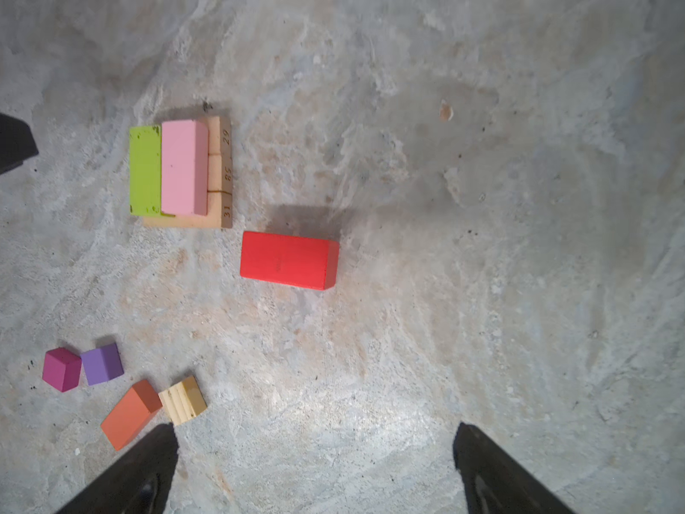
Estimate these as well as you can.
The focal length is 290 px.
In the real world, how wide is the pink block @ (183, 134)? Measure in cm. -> 3.3 centimeters, roughly.
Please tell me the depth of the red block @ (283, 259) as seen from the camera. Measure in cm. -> About 18.6 centimeters from the camera.
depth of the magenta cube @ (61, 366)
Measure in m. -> Somewhere near 0.281 meters.
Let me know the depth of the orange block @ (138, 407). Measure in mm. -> Depth: 254 millimeters.
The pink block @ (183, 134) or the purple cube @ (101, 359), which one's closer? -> The pink block is nearer.
